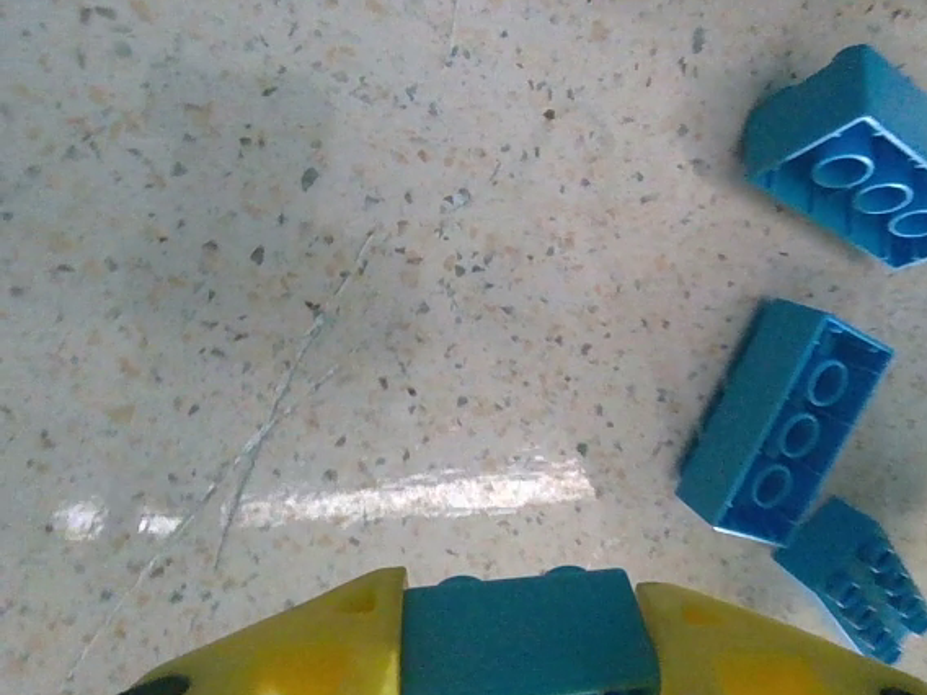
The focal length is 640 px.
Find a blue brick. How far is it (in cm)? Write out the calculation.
Position in the image: (839, 555)
Edge pixels: (829, 611), (895, 550)
Span in the image = √((895 - 829)² + (611 - 550)²) = 90 px
Real span ≈ 3.0 cm
Depth = focal length · real span / span in the image = 640 · 3.0 / 90 = 21.3 cm
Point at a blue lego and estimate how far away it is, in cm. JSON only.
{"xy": [851, 146], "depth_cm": 14.1}
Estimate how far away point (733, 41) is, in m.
0.151
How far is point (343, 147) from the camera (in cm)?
12.8
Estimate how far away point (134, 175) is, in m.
0.117
